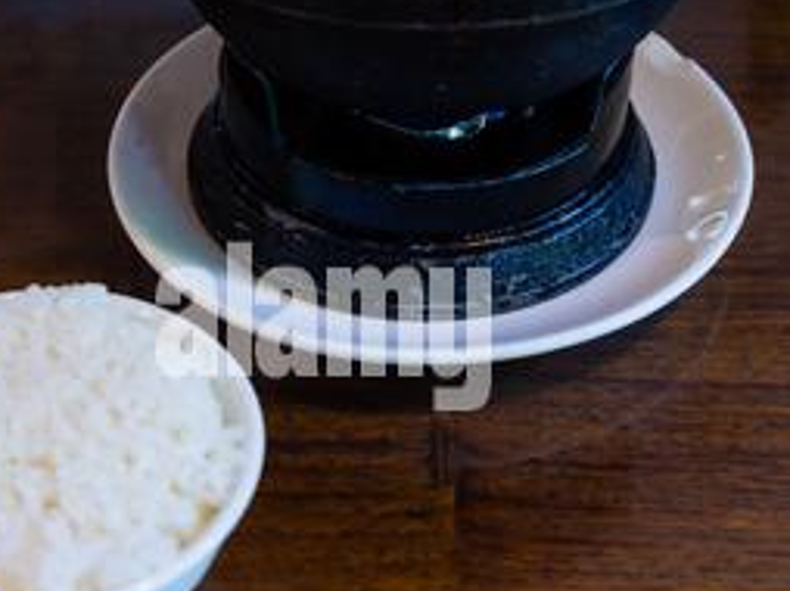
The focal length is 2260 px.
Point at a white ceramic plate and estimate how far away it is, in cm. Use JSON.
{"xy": [545, 328], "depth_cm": 76.8}
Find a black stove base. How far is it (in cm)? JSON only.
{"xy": [502, 247], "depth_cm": 77.8}
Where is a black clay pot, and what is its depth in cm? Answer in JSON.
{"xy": [483, 10], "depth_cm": 69.9}
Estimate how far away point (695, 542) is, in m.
0.73
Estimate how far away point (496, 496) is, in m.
0.75
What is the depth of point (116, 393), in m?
0.71
